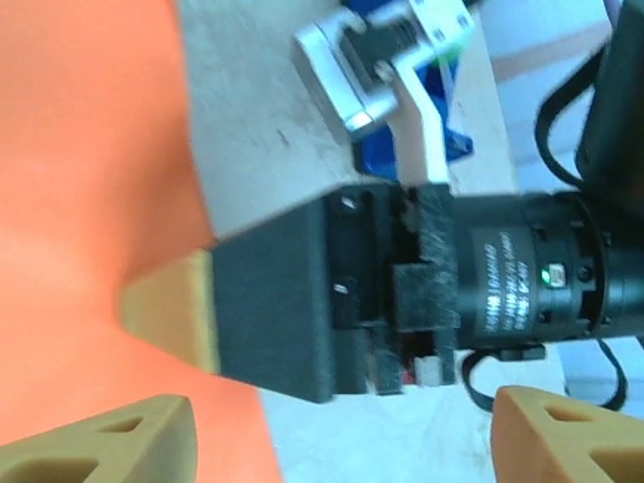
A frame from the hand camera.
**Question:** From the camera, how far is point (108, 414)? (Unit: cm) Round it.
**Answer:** 9 cm

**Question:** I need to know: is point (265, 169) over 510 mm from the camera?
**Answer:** nope

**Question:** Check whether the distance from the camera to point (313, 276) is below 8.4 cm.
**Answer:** nope

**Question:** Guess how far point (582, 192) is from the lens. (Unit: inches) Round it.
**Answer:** 8 in

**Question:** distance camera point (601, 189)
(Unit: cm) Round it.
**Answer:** 18 cm

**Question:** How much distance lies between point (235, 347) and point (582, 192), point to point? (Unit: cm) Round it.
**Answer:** 13 cm

